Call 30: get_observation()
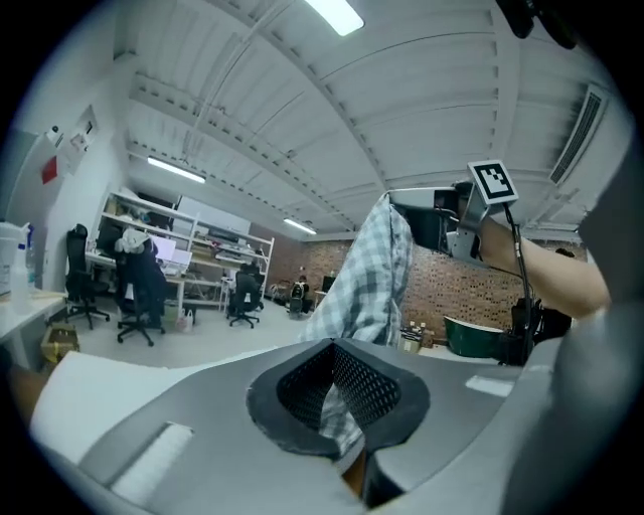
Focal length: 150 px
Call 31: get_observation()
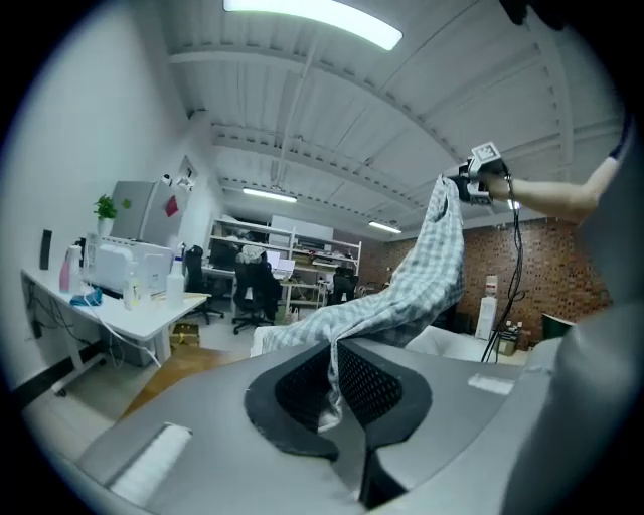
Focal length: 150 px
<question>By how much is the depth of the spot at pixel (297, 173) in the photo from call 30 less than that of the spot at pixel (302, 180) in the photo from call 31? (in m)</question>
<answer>0.56m</answer>
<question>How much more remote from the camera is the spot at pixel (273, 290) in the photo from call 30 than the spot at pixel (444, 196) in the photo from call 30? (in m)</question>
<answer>roughly 5.17m</answer>
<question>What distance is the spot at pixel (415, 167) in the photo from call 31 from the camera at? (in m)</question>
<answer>roughly 2.08m</answer>
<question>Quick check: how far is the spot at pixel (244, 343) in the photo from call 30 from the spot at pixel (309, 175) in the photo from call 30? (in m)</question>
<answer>roughly 2.96m</answer>
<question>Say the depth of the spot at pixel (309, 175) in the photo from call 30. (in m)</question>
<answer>roughly 2.52m</answer>
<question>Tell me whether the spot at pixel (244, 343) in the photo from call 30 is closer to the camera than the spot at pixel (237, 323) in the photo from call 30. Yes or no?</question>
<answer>yes</answer>
